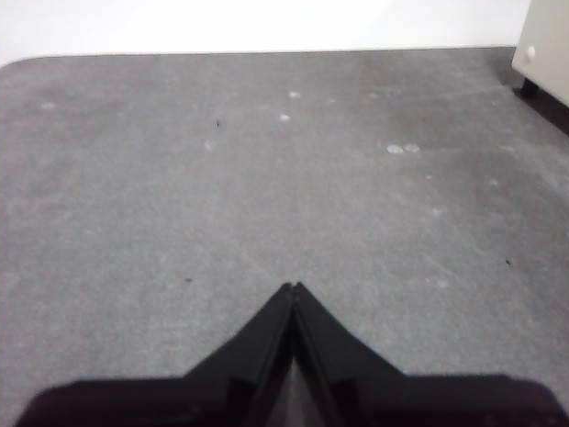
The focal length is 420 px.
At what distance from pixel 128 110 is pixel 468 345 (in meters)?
0.433

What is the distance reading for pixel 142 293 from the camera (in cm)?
26.8

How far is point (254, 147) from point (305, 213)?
0.120 metres

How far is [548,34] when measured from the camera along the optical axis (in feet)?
1.504

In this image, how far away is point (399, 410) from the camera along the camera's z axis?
2.03 inches

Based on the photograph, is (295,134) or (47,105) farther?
(47,105)

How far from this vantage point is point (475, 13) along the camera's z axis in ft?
2.170

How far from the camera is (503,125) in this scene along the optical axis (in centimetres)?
45.7

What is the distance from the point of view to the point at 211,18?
2.105 ft

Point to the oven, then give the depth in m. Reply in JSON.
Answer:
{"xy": [552, 39], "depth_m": 0.453}

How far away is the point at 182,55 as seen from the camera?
66.3cm

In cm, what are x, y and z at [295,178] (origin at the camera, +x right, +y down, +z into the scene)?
(1.0, -3.2, 37.6)

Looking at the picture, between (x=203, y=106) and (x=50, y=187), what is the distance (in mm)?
201

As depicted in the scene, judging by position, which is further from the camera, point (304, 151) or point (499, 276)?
point (304, 151)

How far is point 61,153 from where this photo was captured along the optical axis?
1.347 ft

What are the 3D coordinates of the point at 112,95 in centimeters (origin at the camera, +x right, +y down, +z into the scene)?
(-21.5, -14.7, 52.8)

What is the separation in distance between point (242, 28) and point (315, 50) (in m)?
0.121

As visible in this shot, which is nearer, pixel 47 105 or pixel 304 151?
pixel 304 151
